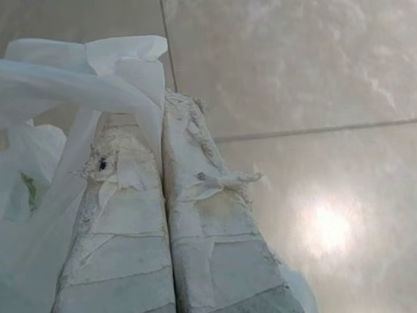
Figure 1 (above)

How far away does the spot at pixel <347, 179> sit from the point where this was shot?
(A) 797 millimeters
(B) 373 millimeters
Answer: (A)
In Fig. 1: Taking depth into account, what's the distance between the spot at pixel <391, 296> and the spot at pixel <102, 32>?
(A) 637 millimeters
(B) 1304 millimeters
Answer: (A)
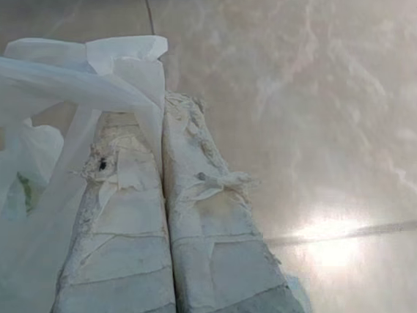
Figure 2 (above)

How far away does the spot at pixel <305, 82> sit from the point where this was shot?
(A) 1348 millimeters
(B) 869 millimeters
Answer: (B)
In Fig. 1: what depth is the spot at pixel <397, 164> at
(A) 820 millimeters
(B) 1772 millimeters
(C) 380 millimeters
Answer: (A)
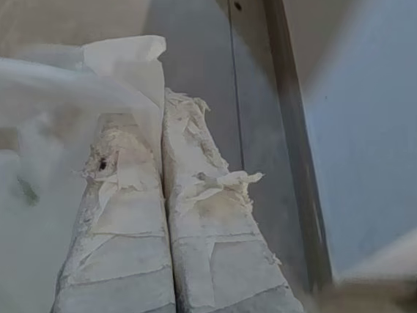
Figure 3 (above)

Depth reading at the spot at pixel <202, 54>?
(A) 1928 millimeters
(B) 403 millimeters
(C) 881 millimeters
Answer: (C)
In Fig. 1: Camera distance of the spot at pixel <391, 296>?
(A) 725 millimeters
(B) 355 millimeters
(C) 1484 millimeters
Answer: (A)
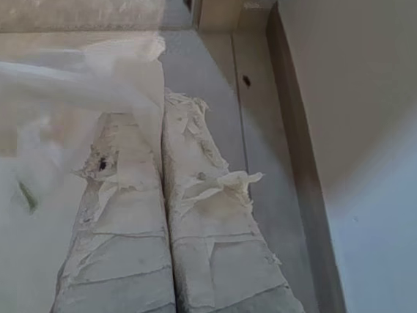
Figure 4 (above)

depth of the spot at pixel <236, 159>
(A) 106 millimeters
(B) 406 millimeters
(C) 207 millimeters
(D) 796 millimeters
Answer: (D)
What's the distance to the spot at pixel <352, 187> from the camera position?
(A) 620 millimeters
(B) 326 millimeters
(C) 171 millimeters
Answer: (A)
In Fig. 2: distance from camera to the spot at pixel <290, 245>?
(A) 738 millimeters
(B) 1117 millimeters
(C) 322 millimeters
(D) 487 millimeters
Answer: (A)
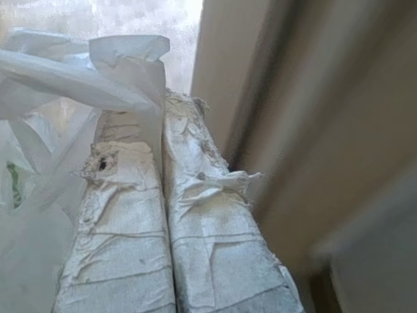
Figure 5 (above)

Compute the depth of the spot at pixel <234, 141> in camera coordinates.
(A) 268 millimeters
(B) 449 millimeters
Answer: (B)
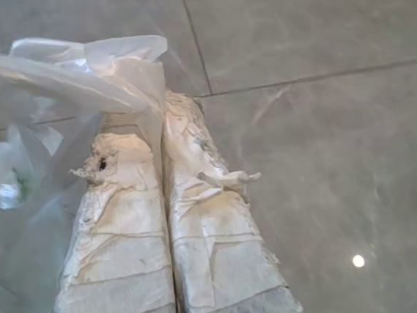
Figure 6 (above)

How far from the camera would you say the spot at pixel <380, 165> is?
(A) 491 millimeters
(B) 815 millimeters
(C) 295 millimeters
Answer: (B)
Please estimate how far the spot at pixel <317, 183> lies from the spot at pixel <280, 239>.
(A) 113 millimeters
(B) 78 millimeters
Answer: (A)
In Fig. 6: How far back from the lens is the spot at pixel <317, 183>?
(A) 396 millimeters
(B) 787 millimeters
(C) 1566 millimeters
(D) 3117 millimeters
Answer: (B)
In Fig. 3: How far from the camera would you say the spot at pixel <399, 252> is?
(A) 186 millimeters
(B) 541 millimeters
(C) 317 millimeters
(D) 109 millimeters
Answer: (B)
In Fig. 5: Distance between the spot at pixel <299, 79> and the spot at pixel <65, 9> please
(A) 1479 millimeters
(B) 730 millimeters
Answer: (B)
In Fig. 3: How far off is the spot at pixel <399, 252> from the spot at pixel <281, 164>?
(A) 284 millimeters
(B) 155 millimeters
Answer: (A)
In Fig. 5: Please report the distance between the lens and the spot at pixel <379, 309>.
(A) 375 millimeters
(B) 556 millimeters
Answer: (B)
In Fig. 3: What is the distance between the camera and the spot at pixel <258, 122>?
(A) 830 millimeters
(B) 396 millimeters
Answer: (A)
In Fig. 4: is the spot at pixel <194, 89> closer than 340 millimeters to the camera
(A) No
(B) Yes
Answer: (A)
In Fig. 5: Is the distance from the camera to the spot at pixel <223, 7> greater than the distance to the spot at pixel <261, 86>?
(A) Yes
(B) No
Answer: (A)
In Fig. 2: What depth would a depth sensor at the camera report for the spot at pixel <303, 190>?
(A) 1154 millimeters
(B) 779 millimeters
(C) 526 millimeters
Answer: (B)
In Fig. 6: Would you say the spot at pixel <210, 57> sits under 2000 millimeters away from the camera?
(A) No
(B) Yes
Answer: (B)
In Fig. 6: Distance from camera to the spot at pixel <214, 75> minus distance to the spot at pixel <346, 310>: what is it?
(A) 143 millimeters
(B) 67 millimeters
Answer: (A)
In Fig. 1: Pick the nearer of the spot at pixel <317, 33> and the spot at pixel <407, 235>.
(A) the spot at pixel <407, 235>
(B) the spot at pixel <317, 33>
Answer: (A)
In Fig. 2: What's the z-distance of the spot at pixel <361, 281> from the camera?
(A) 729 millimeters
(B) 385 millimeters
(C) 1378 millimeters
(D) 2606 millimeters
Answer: (A)
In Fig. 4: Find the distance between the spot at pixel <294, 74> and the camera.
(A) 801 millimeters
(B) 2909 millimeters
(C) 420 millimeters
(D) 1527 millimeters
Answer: (A)
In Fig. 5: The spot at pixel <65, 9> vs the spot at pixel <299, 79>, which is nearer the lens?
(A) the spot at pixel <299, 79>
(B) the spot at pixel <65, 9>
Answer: (A)
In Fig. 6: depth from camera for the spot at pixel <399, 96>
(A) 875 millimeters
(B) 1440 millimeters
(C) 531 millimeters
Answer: (A)
